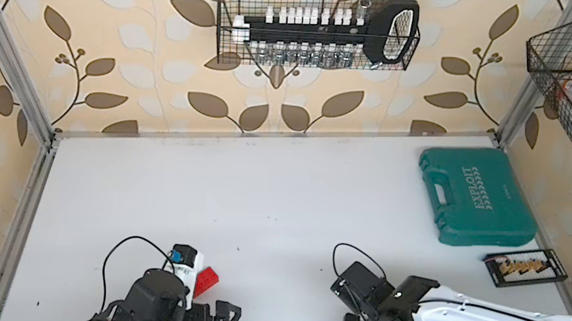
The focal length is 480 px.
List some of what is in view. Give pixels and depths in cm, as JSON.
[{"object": "green plastic tool case", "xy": [476, 194], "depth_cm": 104.4}, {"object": "black socket set holder", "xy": [382, 30], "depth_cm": 84.8}]
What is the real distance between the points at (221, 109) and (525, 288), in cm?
77.2
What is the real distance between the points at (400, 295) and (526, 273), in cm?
46.8
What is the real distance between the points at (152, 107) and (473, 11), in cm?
74.8
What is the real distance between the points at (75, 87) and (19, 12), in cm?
20.9
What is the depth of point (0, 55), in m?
1.049
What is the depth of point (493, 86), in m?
1.139
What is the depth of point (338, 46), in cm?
86.9
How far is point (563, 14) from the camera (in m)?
0.996
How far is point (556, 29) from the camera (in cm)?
84.7
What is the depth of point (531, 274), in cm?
95.3
